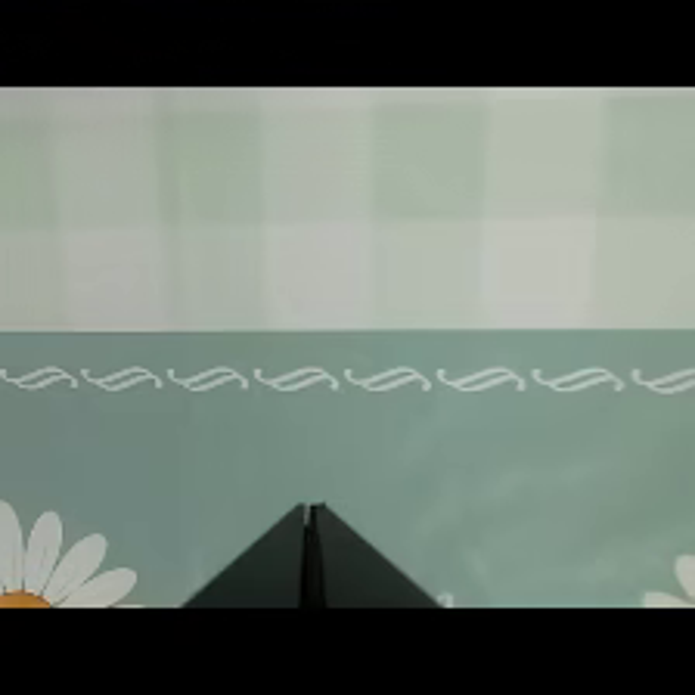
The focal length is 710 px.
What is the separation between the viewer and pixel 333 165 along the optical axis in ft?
0.89

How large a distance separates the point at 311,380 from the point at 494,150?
112 millimetres

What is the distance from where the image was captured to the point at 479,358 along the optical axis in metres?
0.28

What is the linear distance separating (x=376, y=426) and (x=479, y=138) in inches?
4.66

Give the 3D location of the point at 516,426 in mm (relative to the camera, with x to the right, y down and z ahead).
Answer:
(87, 16, 289)

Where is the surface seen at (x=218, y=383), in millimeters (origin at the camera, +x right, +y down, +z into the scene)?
(-35, -1, 298)

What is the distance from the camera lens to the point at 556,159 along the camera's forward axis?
10.34 inches

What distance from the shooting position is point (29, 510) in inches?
12.65

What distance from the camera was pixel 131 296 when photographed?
29.3 centimetres

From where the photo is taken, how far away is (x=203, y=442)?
1.000 ft

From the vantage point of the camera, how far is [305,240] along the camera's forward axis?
11.03 inches

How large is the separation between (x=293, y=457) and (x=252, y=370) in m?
0.04

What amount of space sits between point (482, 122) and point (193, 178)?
111 millimetres

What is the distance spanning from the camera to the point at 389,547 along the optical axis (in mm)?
307

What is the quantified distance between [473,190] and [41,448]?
0.21 metres

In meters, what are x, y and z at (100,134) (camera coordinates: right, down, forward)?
(-0.078, -0.098, 0.278)

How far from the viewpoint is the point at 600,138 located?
0.850ft

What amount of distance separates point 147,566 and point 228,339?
0.11 m
